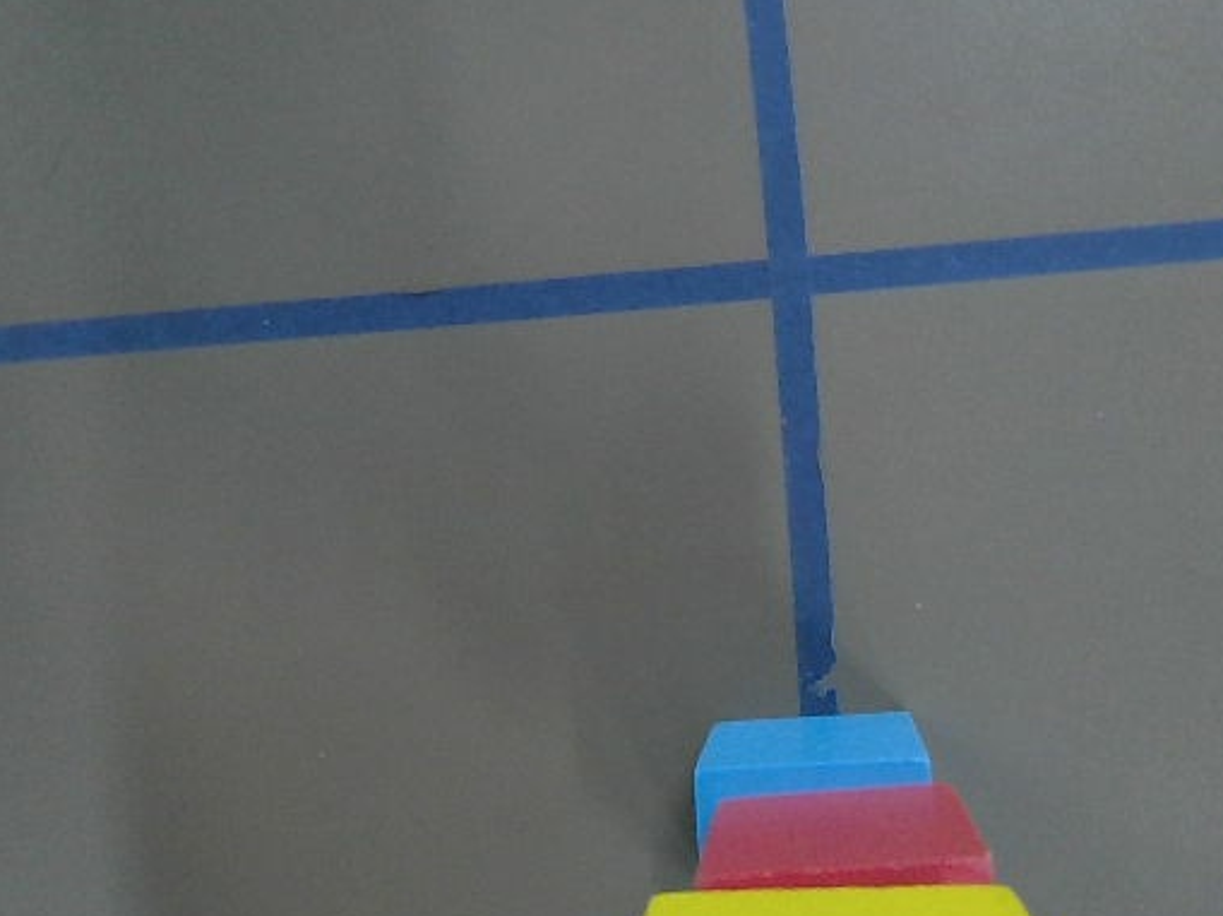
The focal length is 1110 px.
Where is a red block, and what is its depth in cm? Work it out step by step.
Position in the image: (907, 835)
Edges: (706, 839), (978, 833)
Span in the image = √((978 − 706)² + (839 − 833)²) = 272 px
Real span ≈ 4.8 cm
Depth = focal length × real span / span in the image = 1110 × 4.8 / 272 = 19.6 cm
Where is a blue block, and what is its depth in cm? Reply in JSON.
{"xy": [851, 751], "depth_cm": 23.9}
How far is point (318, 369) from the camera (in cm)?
28.9
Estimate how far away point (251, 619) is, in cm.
29.1
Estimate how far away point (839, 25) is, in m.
0.281
